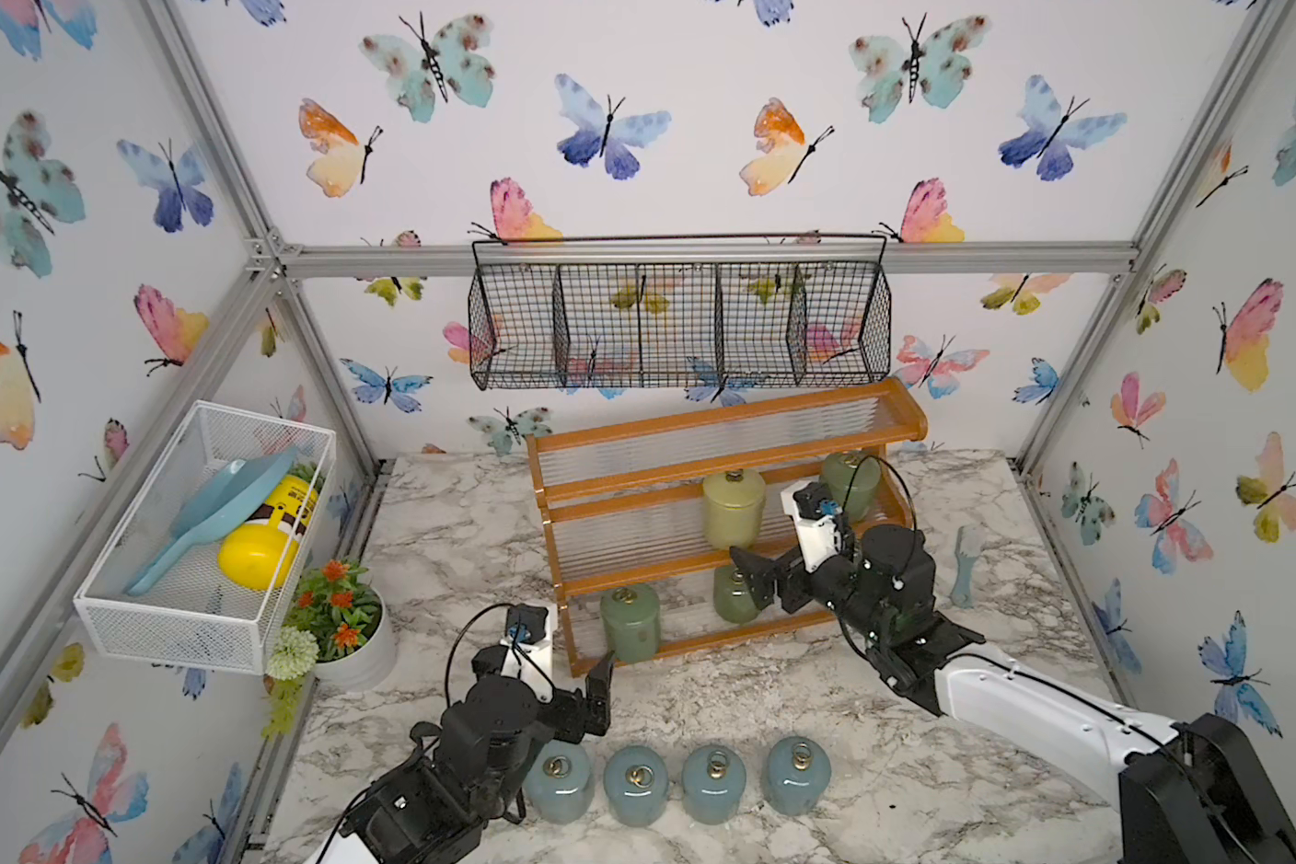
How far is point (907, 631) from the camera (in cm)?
67.0
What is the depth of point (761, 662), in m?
0.987
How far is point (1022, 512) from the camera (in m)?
1.174
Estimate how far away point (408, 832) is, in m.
0.524
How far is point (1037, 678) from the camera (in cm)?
56.3
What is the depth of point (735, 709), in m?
0.945
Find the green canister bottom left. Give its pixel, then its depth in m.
(632, 612), 0.922 m
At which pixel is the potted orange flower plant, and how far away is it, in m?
(338, 627), 0.868 m
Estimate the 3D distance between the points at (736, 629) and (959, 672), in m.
0.440
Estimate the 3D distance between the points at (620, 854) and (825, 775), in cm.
26.1
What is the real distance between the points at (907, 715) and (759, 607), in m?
0.319
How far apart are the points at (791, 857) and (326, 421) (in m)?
0.954
